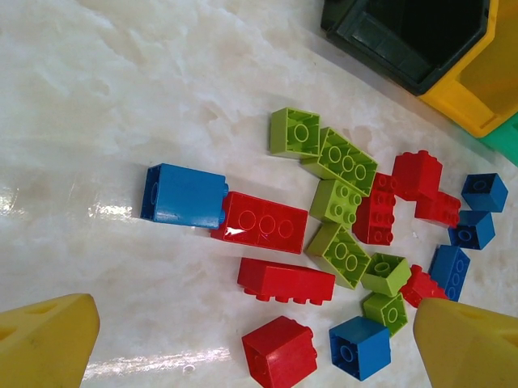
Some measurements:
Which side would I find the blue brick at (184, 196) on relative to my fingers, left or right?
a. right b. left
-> b
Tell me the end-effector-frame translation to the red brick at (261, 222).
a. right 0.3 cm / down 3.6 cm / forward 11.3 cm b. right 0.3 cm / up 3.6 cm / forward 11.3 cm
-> a
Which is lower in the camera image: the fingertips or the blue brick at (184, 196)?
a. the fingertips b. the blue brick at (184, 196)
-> a
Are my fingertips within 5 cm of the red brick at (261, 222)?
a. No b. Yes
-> a
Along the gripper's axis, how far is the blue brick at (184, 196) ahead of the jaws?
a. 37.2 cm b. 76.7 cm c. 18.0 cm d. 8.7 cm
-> d
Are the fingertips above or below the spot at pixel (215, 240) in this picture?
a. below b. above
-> a
